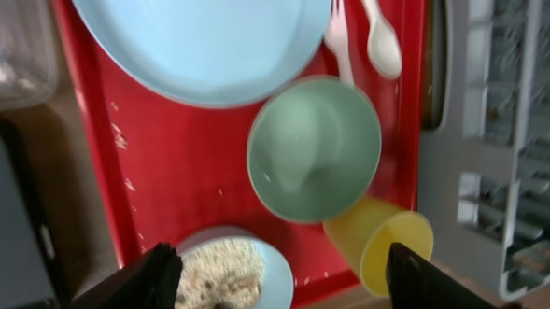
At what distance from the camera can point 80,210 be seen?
0.24 metres

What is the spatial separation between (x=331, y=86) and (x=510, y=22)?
0.15m

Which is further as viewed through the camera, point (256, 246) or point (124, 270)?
point (256, 246)

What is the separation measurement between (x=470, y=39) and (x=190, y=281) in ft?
1.06

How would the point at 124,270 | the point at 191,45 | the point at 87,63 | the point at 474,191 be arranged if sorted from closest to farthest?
the point at 124,270 → the point at 87,63 → the point at 191,45 → the point at 474,191

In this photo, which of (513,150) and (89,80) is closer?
(89,80)

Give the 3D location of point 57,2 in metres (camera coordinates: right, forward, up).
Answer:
(-0.134, 0.188, 0.094)

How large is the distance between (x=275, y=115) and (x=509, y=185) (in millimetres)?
219

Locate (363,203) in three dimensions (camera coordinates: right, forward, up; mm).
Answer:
(80, 272, -45)

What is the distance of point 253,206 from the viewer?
0.938 feet

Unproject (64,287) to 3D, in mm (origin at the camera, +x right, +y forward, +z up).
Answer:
(-166, 243, -105)

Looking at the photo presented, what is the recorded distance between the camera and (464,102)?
0.921 feet

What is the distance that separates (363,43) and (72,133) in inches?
10.03

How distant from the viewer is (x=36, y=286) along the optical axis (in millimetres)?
229

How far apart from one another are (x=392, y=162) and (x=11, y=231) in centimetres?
33.7

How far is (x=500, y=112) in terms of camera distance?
0.26 metres

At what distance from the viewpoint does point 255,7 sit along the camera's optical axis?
243mm

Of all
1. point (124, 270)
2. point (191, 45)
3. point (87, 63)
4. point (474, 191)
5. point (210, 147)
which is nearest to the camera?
point (124, 270)

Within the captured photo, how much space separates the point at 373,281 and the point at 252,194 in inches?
5.07

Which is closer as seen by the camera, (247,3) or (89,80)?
(89,80)

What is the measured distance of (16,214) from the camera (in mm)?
216

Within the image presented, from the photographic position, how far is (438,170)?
329mm

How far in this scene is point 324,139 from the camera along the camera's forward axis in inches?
11.44
